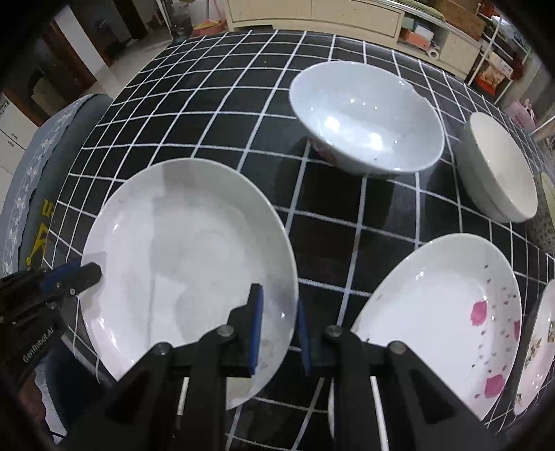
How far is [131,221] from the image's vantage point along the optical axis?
148mm

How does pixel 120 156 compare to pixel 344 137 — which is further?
pixel 120 156

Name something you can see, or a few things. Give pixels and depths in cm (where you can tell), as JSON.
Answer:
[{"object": "cream bowl", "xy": [499, 166]}, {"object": "plain white plate", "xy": [187, 263], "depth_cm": 14.3}, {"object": "pink-flowered plate", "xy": [440, 312], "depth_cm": 11.8}]

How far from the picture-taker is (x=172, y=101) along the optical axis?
208mm

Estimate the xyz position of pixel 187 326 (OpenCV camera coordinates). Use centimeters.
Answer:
(-6.5, 6.4, 13.1)

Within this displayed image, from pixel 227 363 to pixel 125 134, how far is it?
0.961 feet

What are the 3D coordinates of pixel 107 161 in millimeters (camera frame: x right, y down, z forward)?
(-221, -97, 194)

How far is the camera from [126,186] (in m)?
0.138

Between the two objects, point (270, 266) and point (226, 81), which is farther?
point (226, 81)

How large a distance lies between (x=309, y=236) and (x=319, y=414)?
0.137m

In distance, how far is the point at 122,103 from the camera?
0.754 feet

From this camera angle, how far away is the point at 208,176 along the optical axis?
14.0 cm

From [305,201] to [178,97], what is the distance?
220 millimetres

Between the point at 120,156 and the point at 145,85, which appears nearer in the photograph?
the point at 120,156

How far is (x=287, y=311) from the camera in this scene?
0.358 ft

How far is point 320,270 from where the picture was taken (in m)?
0.143

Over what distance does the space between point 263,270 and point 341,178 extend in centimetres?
9.5

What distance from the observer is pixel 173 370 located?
60 mm
